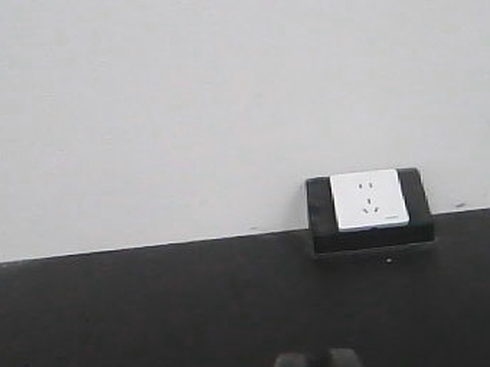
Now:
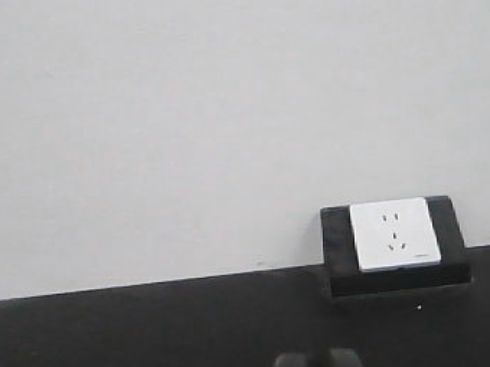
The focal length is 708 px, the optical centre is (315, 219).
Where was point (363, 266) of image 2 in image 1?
[342, 227]
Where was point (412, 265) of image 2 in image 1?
[384, 225]
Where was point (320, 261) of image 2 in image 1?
[305, 225]
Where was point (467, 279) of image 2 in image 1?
[432, 238]
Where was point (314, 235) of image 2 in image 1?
[300, 202]
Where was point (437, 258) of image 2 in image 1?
[405, 219]
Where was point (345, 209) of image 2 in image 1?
[326, 179]
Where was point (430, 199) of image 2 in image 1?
[400, 170]
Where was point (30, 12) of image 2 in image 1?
[54, 8]
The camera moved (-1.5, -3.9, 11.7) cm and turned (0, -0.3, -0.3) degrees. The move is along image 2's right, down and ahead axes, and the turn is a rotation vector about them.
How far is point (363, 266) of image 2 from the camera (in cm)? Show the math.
Match in image 1: (342, 227)
Lens distortion: small
With the camera's turn undone = (342, 227) rotated by (0, 0.3, 0.3) degrees = (346, 227)
Disparity in y = 227 − 266 = -39 px
Pixels from centre = 227 − 219 = 8 px
Depth = (focal length × move down − pixels from centre × move ahead) ÷ disparity = (708 × (-3.9) − 8 × 11.7) ÷ (-39) = (-2761.2 − 93.6) ÷ (-39) = -2854.8 ÷ (-39) = 73.2 cm
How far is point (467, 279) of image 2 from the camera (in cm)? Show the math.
Match in image 1: (432, 238)
Lens distortion: small
With the camera's turn undone = (432, 238) rotated by (0, 0.3, 0.3) degrees = (436, 239)
Disparity in y = 239 − 279 = -40 px
Pixels from centre = 239 − 219 = 20 px
Depth = (focal length × move down − pixels from centre × move ahead) ÷ disparity = (708 × (-3.9) − 20 × 11.7) ÷ (-40) = (-2761.2 − 234) ÷ (-40) = -2995.2 ÷ (-40) = 74.9 cm
